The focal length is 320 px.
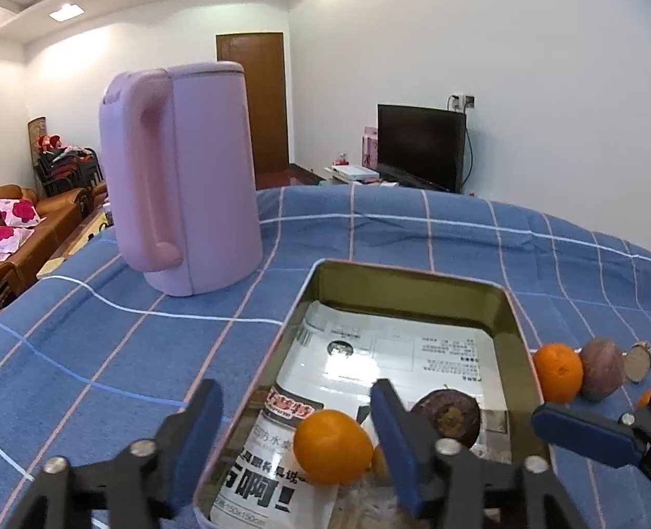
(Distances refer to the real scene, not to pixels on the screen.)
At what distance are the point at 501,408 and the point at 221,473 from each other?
17.0cm

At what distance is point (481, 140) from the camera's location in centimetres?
141.5

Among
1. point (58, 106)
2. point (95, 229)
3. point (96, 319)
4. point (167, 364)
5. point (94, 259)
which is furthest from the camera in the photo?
point (58, 106)

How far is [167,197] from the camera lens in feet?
0.76

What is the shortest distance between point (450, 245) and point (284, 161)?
4.17 metres

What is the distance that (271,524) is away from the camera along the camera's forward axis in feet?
0.35

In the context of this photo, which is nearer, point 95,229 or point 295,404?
point 295,404

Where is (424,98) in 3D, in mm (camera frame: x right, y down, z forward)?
(632, -1054, 1726)

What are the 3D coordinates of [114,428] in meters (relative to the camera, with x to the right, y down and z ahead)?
(-0.129, 0.098, 0.144)

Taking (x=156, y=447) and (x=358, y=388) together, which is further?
(x=358, y=388)

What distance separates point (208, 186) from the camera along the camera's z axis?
0.25 m

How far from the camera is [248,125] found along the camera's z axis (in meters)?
0.29

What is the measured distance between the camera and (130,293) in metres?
0.27

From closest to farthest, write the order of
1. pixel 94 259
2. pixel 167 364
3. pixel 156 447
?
pixel 156 447
pixel 167 364
pixel 94 259

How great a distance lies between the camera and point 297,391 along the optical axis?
0.586ft

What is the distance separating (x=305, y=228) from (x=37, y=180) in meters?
3.90

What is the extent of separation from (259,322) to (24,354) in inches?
8.28

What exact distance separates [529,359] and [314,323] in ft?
0.50

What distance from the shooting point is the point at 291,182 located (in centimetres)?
367.4

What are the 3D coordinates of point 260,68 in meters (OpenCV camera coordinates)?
(-0.766, -2.603, 3.509)

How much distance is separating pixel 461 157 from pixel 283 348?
1559mm

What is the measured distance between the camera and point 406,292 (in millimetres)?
239

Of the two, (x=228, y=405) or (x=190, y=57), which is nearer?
(x=228, y=405)
